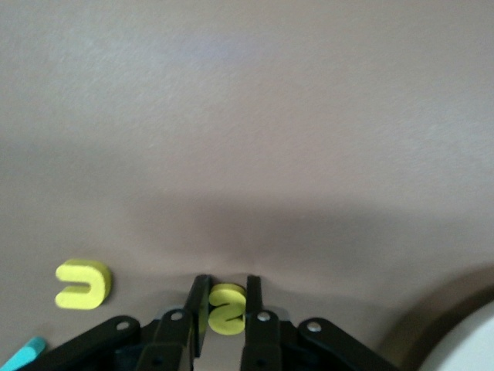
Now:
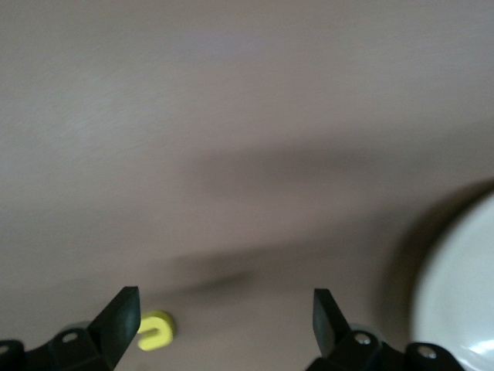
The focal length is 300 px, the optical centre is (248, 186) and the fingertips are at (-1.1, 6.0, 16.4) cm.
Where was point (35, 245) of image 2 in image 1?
out of view
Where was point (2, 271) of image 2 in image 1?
out of view
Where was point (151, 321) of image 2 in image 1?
[85, 273]
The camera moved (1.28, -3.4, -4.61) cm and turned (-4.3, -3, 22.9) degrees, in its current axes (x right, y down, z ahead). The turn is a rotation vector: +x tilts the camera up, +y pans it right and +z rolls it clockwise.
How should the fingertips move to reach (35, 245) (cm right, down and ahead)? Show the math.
Same point in image 1: out of view, so can't triangulate
Depth ≈ 19.7 cm
Right of the camera ≈ -14.2 cm
Down from the camera ≈ 3.9 cm
From the fingertips = (right, down, depth) − fingertips = (-14.2, 3.9, 19.7) − (-1.1, 6.0, 16.4) = (-13.1, -2.1, 3.3) cm
Would the fingertips close on that exact spot? no
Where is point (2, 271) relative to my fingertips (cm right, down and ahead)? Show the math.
Same point in image 1: out of view, so can't triangulate
Depth ≈ 19.9 cm
Right of the camera ≈ -16.5 cm
Down from the camera ≈ 5.7 cm
From the fingertips = (right, down, depth) − fingertips = (-16.5, 5.7, 19.9) − (-1.1, 6.0, 16.4) = (-15.4, -0.3, 3.5) cm
Would the fingertips close on that exact spot? no
